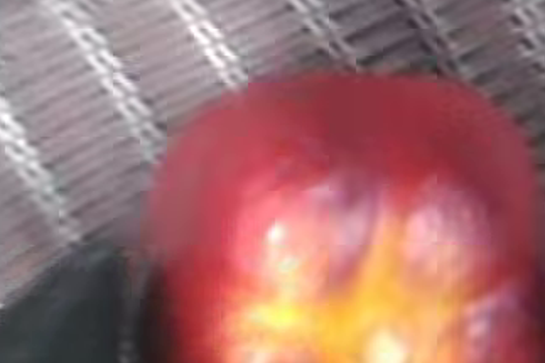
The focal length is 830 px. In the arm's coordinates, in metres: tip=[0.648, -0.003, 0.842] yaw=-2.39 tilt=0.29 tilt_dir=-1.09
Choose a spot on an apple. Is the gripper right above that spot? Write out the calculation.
Apple: pixel (351, 294)
Where the gripper would land: (348, 327)
Error right in the picture ≈ -0.002 m
Error up in the picture ≈ 0.014 m
Picture right, in the arm's axes = (cos(yaw), sin(yaw)) = (cos(-2.39), sin(-2.39)) = (-0.731, -0.683)
Picture up, in the arm's axes = (-sin(yaw), cos(yaw)) = (0.683, -0.731)
Move = error right × picture right + error up × picture up = -0.002 × (-0.731, -0.683) + 0.014 × (0.683, -0.731) = (0.011, -0.009) m
New position = tip + move = (0.648, -0.003) + (0.011, -0.009) = (0.659, -0.012) m
Length of the move = √(0.011² + (-0.009)²) = 0.014 m
Lined up (within 0.02 m)? 0.014 < 0.02, so yes
